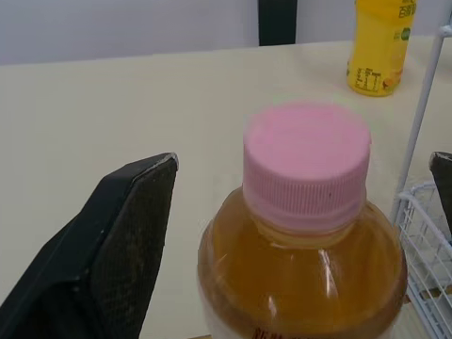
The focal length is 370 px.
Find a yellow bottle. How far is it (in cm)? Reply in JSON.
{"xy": [380, 20], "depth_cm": 37.8}
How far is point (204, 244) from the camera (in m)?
0.101
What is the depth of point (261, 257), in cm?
8.7
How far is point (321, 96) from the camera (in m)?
0.424
